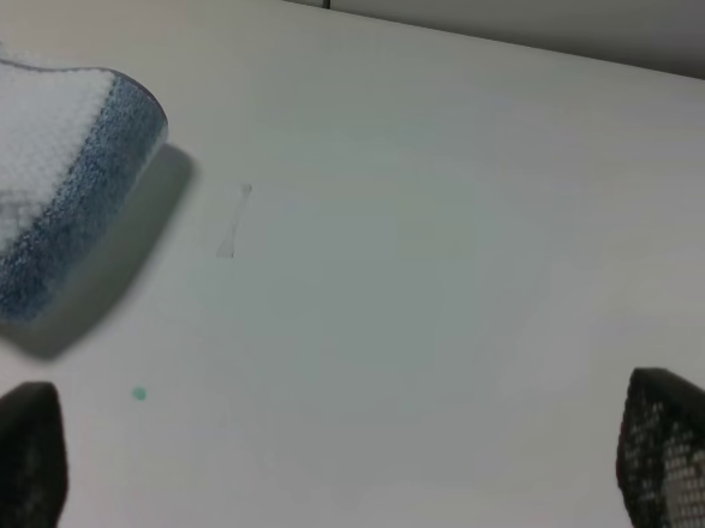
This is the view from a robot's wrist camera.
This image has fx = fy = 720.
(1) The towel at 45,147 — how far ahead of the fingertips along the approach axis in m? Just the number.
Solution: 0.313
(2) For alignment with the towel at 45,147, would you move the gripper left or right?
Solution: left
